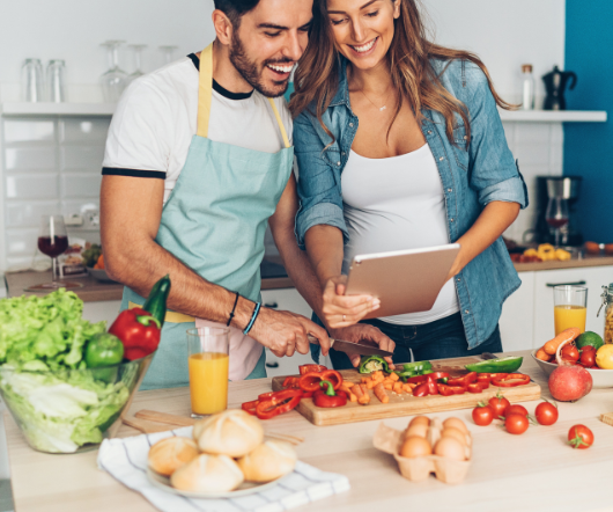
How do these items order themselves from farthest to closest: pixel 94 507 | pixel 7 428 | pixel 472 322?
pixel 472 322 > pixel 7 428 > pixel 94 507

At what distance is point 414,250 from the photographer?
1.27 m

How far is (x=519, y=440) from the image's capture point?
1153 mm

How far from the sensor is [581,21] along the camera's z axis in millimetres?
3576

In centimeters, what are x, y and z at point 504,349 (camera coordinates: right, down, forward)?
(84, 40, 306)

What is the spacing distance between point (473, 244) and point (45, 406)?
1.08 m

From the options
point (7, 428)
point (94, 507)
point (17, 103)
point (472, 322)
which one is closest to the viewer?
point (94, 507)

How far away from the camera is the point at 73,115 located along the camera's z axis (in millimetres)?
2854

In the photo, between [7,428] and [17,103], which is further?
[17,103]

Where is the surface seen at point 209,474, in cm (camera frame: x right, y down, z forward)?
(-12, 27, 89)

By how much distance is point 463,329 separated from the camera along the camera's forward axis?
1.87m

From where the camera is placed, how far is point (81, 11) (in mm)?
2848

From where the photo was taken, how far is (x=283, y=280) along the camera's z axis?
8.76 feet

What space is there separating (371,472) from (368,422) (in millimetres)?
212

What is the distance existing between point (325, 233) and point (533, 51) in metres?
2.40

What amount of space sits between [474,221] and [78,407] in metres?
1.18

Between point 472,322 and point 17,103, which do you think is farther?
point 17,103

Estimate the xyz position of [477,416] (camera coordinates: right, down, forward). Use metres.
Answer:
(0.29, 0.27, 1.21)

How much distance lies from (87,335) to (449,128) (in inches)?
42.4

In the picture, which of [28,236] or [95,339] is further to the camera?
[28,236]

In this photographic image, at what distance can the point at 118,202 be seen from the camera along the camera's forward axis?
4.86 ft

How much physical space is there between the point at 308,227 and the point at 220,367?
65 cm

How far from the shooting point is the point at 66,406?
3.34 ft
